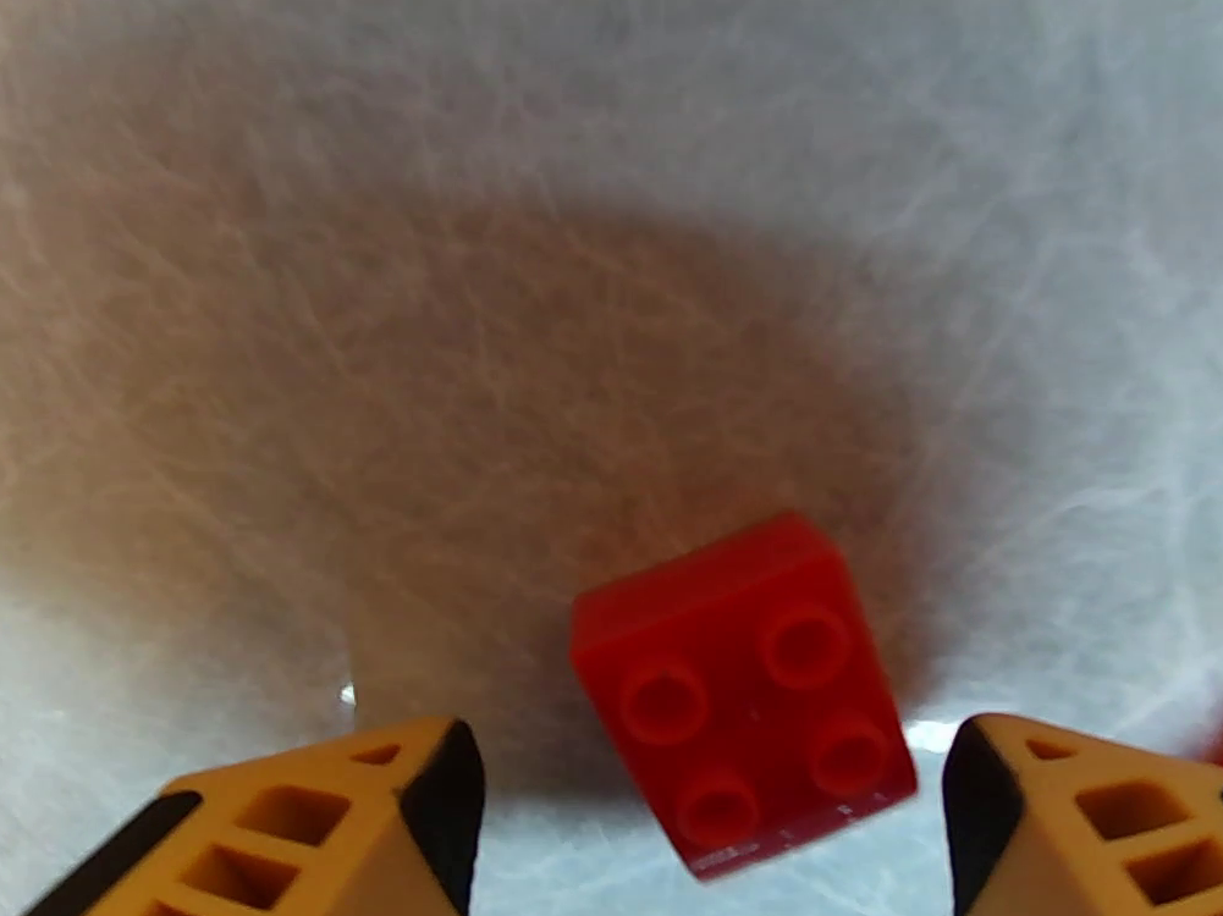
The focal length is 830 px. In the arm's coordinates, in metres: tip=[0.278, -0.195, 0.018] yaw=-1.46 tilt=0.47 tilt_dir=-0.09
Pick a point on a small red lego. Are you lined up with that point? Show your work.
Small red lego: pixel (745, 687)
Spot straight below the gripper: (649, 717)
Offset right in the image ≈ 0.009 m
Offset up in the image ≈ 0.010 m
Image right, in the arm's axes = (cos(yaw), sin(yaw)) = (cos(-1.46), sin(-1.46)) = (0.111, -0.994)
Image up, in the arm's axes = (-sin(yaw), cos(yaw)) = (0.994, 0.111)
Move = offset right × image right + offset up × image up = 0.009 × (0.111, -0.994) + 0.010 × (0.994, 0.111) = (0.011, -0.008) m
Goal = tip + move = (0.278, -0.195) + (0.011, -0.008) = (0.289, -0.203) m
Distance to move = √(0.011² + (-0.008)²) = 0.014 m
Lined up (within 0.02 m)? 0.014 < 0.02, so yes
